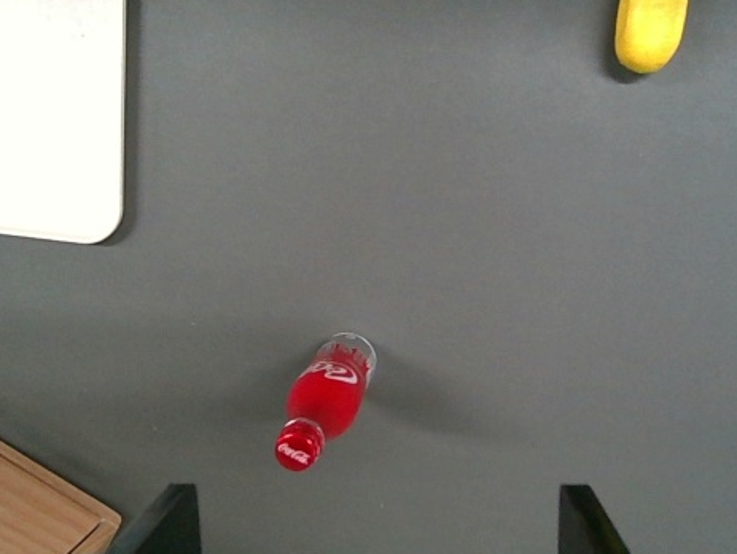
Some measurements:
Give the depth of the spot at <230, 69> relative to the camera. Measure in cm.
53.5 centimeters
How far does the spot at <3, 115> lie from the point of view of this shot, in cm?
56.3 centimeters
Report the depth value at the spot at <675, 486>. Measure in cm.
55.5 centimeters
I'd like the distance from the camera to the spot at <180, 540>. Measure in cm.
13.6 centimeters
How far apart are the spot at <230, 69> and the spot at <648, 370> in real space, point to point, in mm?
455 millimeters
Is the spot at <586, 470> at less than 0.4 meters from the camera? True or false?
false
